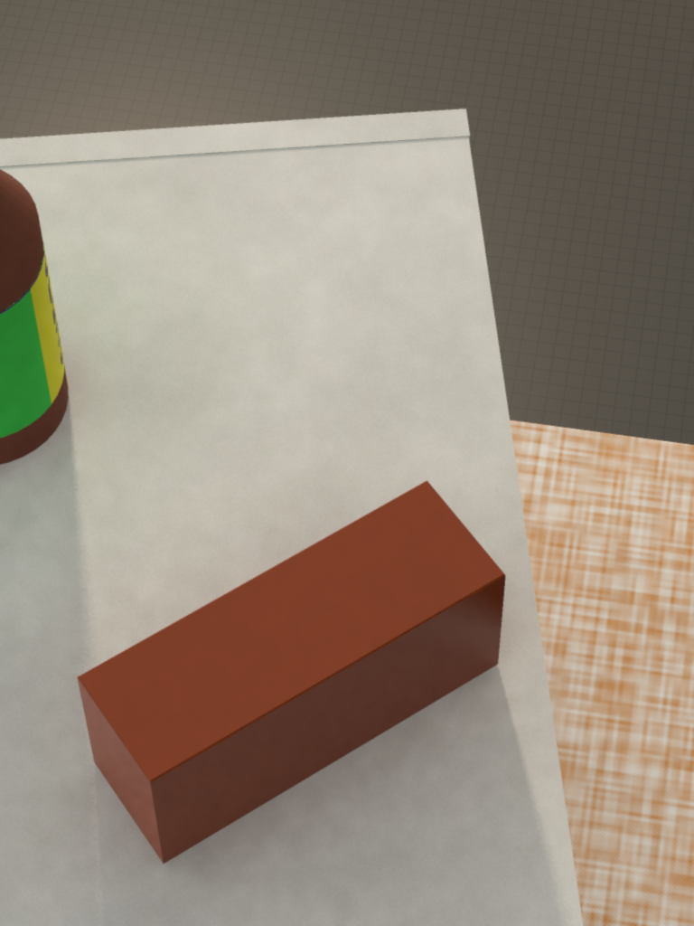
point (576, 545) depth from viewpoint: 121.2 centimetres
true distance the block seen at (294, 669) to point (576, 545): 52.2 centimetres
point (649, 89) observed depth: 224.6 centimetres
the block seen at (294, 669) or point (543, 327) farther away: point (543, 327)
